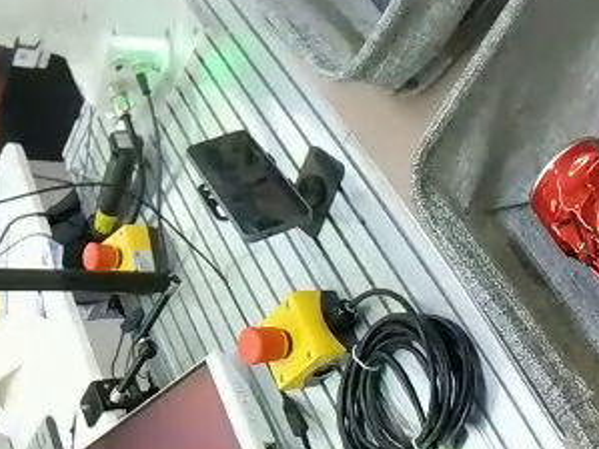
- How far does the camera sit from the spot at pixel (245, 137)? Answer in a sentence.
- The distance between the lens and the spot at pixel (245, 137) is 76.3 cm.
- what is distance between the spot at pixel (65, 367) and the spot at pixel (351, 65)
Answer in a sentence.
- From the spot at pixel (65, 367) to the spot at pixel (351, 65) it is 73.5 cm.
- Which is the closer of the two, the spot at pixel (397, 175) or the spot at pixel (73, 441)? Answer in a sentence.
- In the comparison between the spot at pixel (397, 175) and the spot at pixel (73, 441), the closer to the camera is the spot at pixel (397, 175).
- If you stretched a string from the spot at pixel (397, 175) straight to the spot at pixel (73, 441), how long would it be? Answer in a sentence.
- From the spot at pixel (397, 175) to the spot at pixel (73, 441) it is 68.7 cm.
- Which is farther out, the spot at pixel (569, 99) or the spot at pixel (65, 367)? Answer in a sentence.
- Between the spot at pixel (569, 99) and the spot at pixel (65, 367), the more distant from the lens is the spot at pixel (65, 367).
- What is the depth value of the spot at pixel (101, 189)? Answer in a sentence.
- The distance between the lens and the spot at pixel (101, 189) is 103.7 cm.
